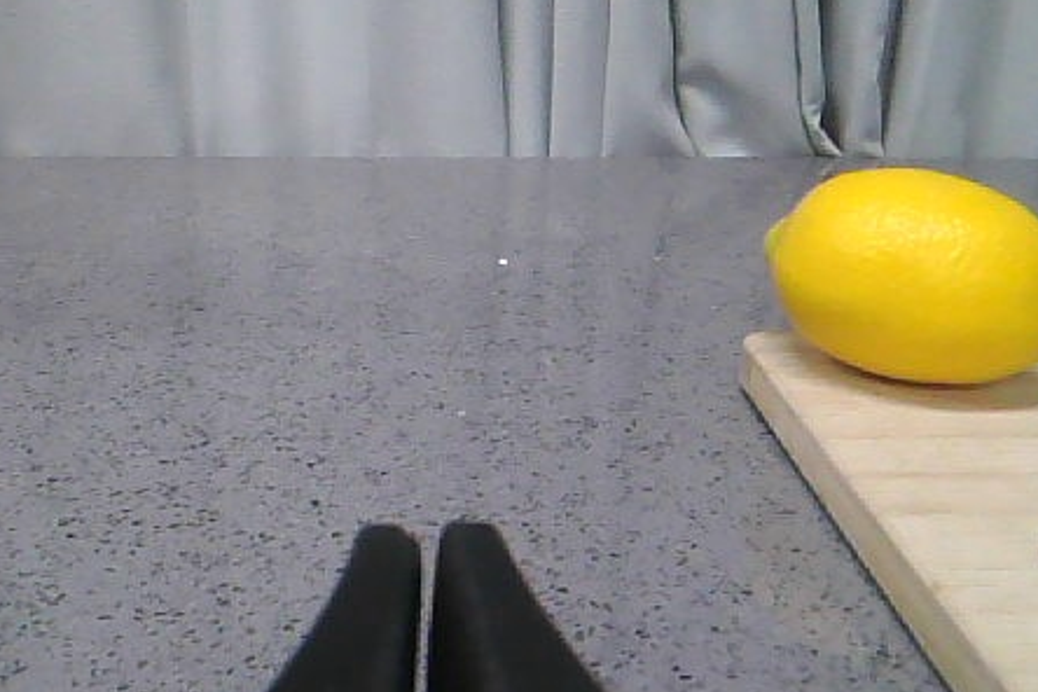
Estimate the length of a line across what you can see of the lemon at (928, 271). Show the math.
Physical span ≈ 6.4 cm
Opposite edges: (928, 171), (928, 384)
Apparent span = 384 - 171 = 213 px
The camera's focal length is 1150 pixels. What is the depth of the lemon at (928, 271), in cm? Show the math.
Depth = focal length · physical span / apparent span = 1150 · 6.4 / 213 = 34.6 cm
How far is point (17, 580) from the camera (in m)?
0.292
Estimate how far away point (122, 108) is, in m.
0.700
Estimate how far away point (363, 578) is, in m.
0.099
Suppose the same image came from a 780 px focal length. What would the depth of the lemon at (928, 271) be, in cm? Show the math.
Depth = focal length · physical span / apparent span = 780 · 6.4 / 213 = 23.4 cm
